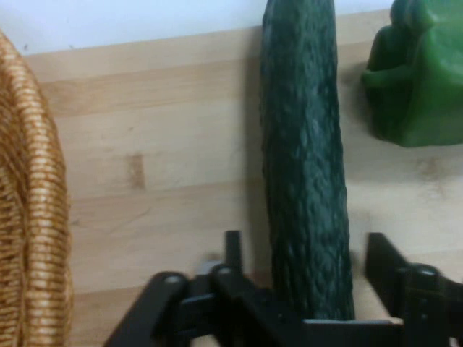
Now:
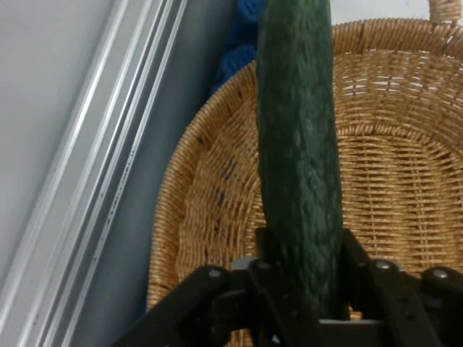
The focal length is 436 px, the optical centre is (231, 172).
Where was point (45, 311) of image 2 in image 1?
out of view
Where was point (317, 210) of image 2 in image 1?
moved
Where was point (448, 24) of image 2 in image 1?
out of view
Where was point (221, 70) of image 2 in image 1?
out of view
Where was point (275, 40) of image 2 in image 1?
moved
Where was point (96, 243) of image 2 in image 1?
out of view
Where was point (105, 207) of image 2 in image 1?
out of view
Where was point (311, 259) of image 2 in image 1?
moved
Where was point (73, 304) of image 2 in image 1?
out of view
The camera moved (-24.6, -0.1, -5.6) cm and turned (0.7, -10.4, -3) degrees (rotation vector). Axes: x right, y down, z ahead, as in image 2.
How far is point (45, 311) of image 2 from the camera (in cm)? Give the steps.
Same point in image 1: out of view, so can't triangulate
Depth by eye ≈ 37.9 cm
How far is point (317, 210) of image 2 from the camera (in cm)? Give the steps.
Same point in image 1: it moved, so can't triangulate
Depth by eye ≈ 14.3 cm
